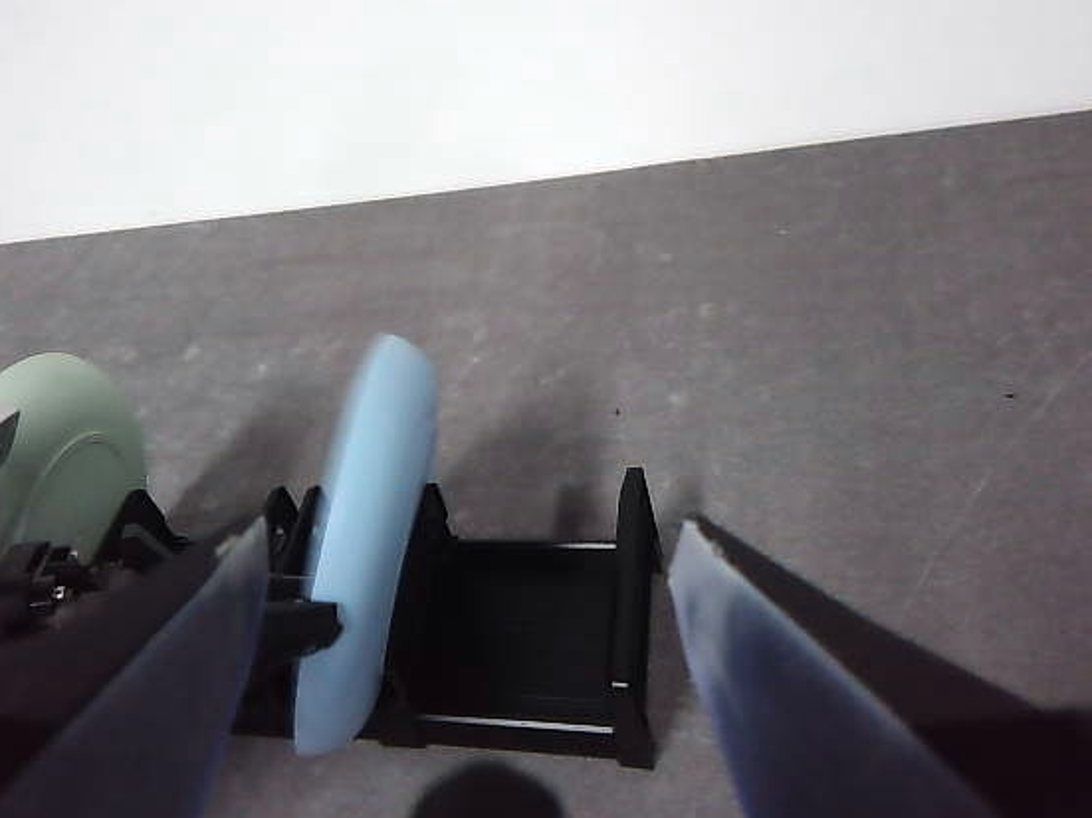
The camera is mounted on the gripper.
Query: Before I go further, how long is the blue plate?
Result: 17.9cm
Query: The rack and the blue plate: which of them is farther from the lens?
Result: The rack
